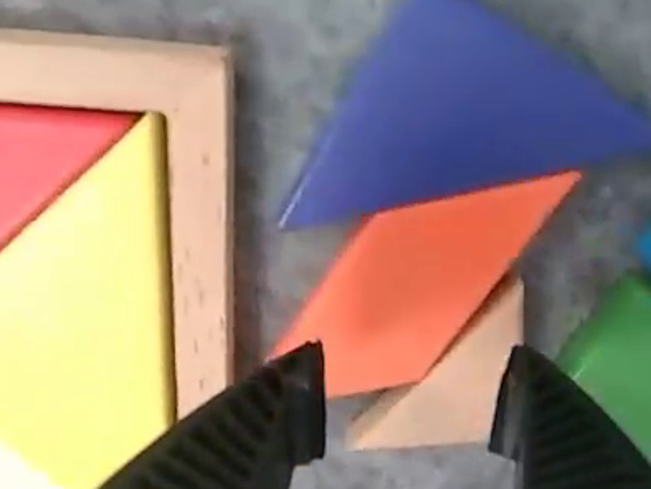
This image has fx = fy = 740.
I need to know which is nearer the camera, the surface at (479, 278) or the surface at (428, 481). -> the surface at (479, 278)
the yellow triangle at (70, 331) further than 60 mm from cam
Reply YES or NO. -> YES
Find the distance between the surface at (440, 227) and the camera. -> 123 mm
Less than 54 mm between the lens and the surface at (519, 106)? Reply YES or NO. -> NO
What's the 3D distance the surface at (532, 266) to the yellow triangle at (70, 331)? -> 83 mm
